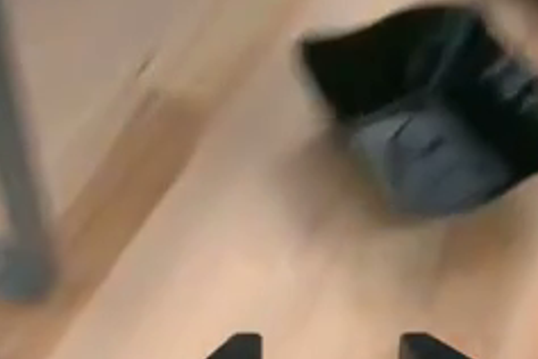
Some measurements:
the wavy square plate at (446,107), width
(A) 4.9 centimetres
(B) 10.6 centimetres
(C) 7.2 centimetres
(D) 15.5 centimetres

(C) 7.2 centimetres

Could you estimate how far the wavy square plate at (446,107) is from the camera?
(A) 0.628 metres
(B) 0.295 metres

(B) 0.295 metres

